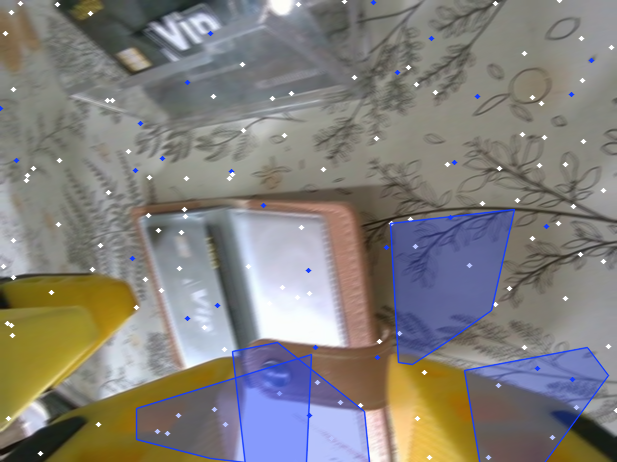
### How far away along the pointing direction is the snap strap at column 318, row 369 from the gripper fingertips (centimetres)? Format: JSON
{"estimate_cm": 2.0}

